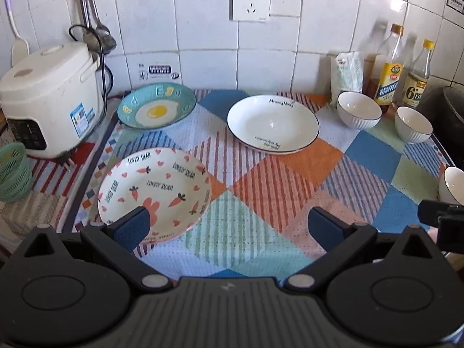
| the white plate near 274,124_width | 199 mm |
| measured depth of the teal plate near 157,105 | 606 mm |
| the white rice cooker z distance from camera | 388 mm |
